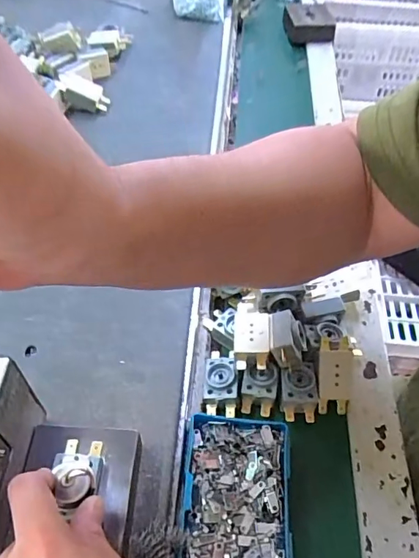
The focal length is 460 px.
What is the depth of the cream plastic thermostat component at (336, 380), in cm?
35.9
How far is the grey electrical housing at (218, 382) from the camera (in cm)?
36.5
